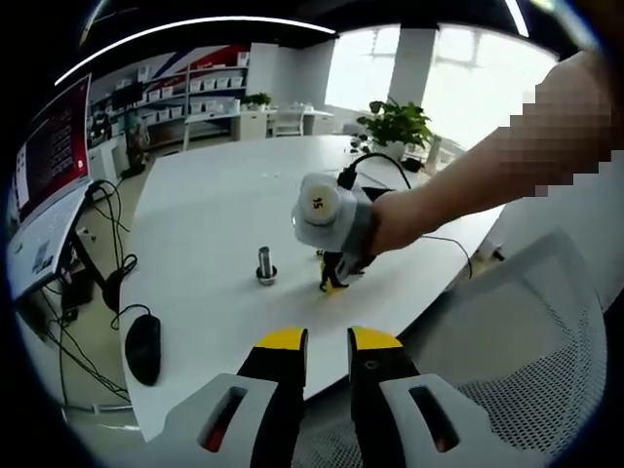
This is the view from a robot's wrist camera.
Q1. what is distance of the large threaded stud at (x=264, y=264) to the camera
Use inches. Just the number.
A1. 12.1

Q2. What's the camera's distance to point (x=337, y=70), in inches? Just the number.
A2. 137.4

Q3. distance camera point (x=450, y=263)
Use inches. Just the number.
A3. 17.1

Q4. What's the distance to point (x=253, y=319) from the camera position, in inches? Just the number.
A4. 10.9

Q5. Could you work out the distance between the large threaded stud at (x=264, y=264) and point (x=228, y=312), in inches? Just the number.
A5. 3.8

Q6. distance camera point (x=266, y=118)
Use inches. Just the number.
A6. 114.5

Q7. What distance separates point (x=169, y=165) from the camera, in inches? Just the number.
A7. 28.1

